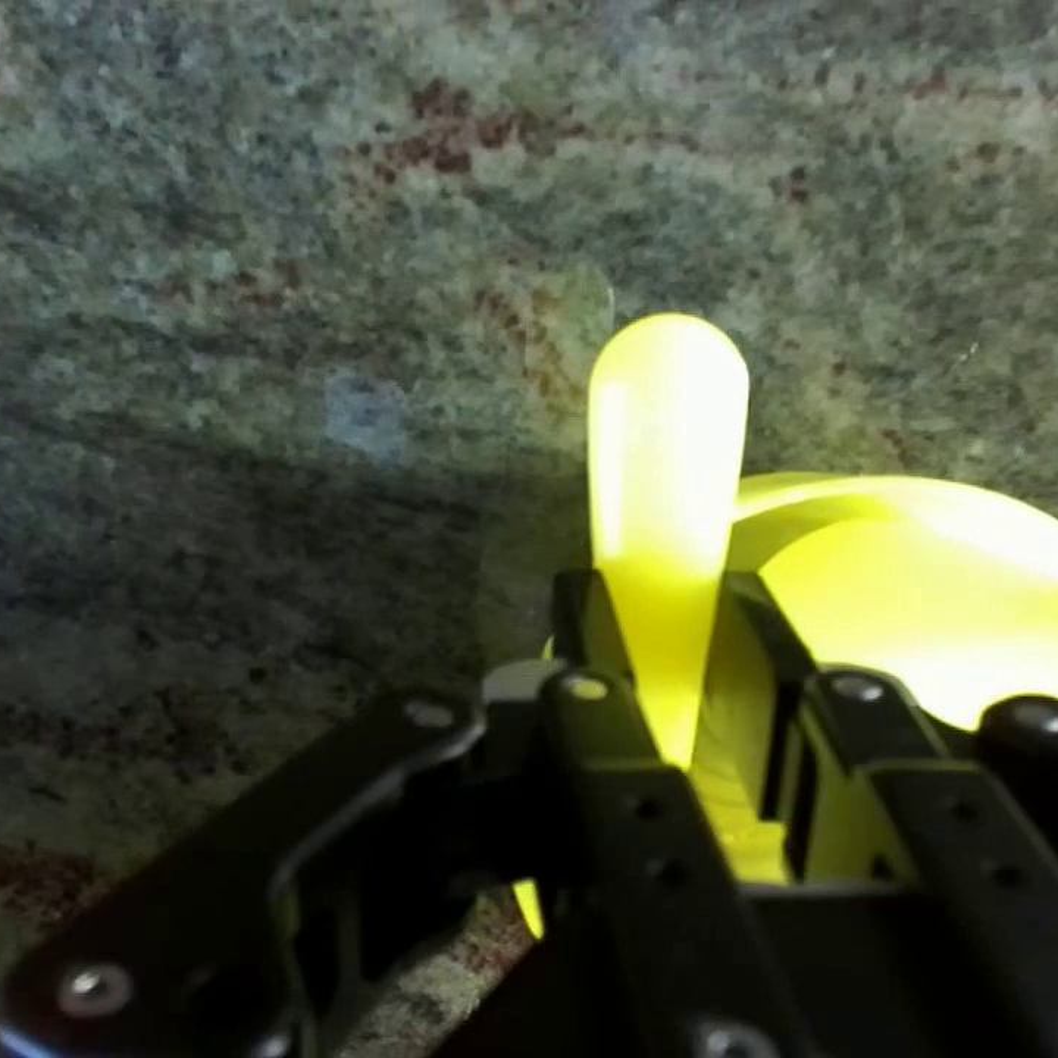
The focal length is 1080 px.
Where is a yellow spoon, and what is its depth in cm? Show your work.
Pixel: (669, 384)
Opposite edges: (592, 531), (726, 546)
Apparent size = √((726 - 592)² + (546 - 531)²) = 135 px
Real size ≈ 2.0 cm
Distance from the camera = focal length · real size / apparent size = 1080 · 2.0 / 135 = 16.0 cm
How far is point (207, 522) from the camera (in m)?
0.218
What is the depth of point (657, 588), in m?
0.162
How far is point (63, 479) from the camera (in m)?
0.215
